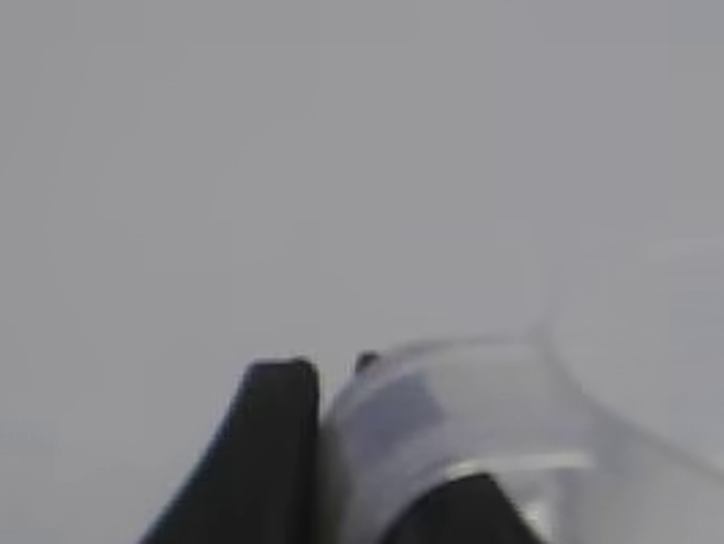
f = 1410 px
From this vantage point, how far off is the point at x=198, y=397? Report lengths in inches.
Around 16 inches.
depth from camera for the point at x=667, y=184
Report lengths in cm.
Around 43 centimeters.
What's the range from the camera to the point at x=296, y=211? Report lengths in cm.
Around 39 centimeters.
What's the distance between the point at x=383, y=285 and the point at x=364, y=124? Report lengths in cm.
Around 5 centimeters.
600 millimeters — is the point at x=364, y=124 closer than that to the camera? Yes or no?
Yes.
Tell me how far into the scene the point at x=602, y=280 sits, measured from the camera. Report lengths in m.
Around 0.44 meters.
